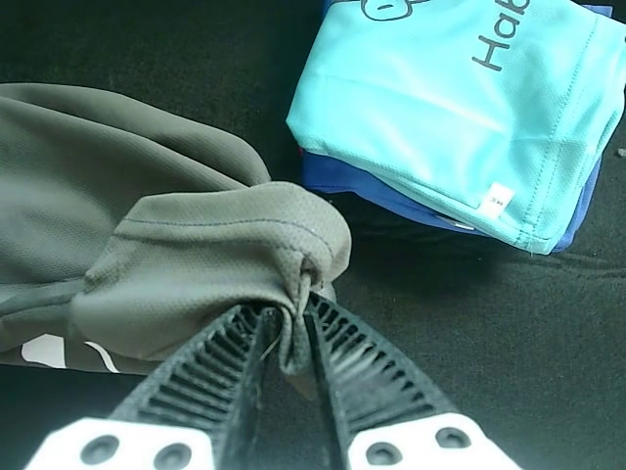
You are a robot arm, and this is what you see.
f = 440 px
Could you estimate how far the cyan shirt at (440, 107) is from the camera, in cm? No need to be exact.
23cm
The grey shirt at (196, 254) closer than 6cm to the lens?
No
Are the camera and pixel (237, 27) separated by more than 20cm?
Yes
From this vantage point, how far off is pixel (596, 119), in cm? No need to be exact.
23cm
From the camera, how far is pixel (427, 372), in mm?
283mm
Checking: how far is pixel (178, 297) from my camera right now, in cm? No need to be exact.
13cm
